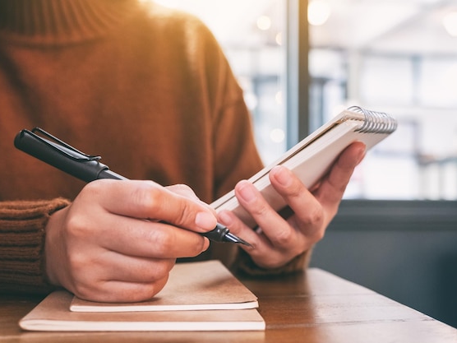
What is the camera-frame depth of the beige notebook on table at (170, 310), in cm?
43.8
